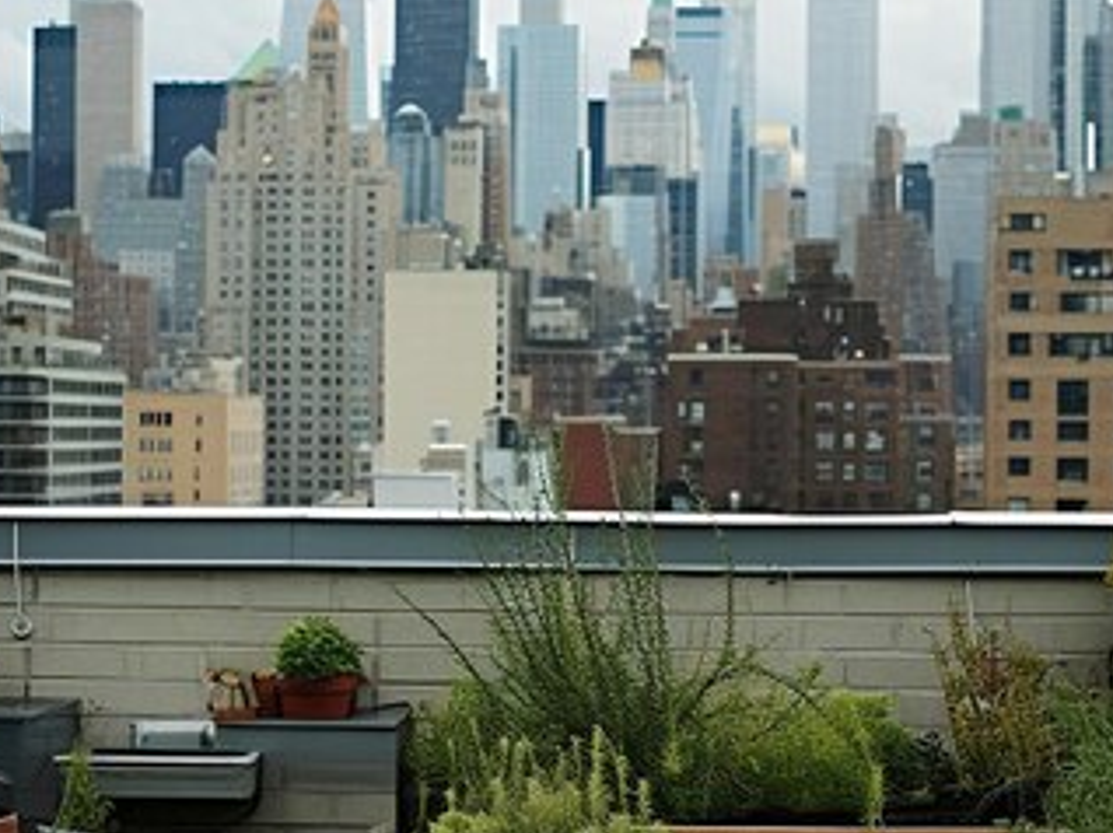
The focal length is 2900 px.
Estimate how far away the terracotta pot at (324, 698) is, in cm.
783.6
